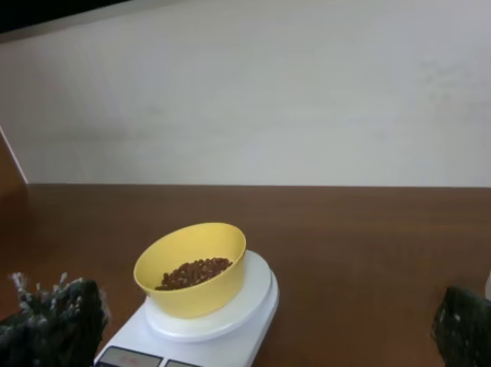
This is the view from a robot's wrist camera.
the bowl at [205, 240] sideways correction: left 0.08 meters
the scale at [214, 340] forward distance from tips along the gripper's axis: 0.17 meters
L/R of the scale w.r.t. gripper: left
the bowl at [205, 240] along-axis distance ahead of gripper: 0.28 meters
